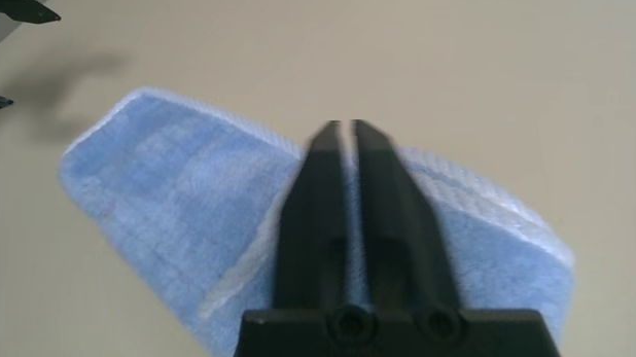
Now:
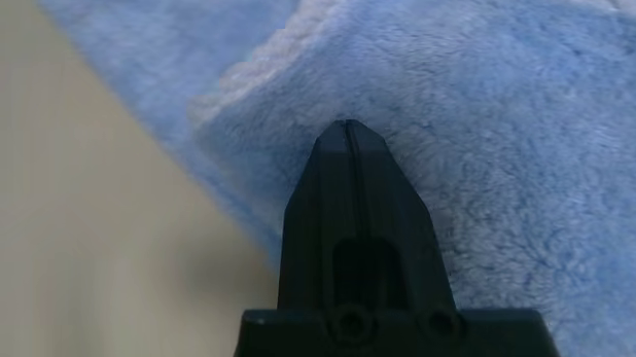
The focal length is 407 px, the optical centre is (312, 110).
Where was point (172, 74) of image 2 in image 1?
[187, 266]
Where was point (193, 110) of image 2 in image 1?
[207, 299]
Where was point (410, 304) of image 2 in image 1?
on the gripper
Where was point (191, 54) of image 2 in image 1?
[200, 247]
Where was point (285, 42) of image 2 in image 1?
[268, 241]
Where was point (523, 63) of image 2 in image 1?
hidden
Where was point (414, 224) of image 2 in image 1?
on the gripper
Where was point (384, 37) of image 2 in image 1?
hidden
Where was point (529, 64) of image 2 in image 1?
hidden
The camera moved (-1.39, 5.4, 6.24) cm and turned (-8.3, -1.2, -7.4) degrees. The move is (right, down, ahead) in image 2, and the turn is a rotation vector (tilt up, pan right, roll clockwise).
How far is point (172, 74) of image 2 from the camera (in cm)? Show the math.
Same point in image 1: (187, 266)
Lens distortion: small
Corrected for the turn = (187, 266) rotated by (8.3, 1.2, 7.4) degrees = (187, 185)
Parallax in y = 185 - 74 = 111 px
Pixels from centre = 185 - 110 = 75 px
Depth = (focal length * move down - pixels from centre * move ahead) / parallax = (407 * 5.4 - 75 * 6.24) / 111 = (2197.8 - 468) / 111 = 1729.8 / 111 = 15.6 cm
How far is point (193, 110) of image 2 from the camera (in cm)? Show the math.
Same point in image 1: (207, 299)
Lens distortion: small
Corrected for the turn = (207, 299) rotated by (8.3, 1.2, 7.4) degrees = (203, 217)
Parallax in y = 217 - 110 = 107 px
Pixels from centre = 217 - 110 = 107 px
Depth = (focal length * move down - pixels from centre * move ahead) / parallax = (407 * 5.4 - 107 * 6.24) / 107 = (2197.8 - 667.68) / 107 = 1530.12 / 107 = 14.3 cm
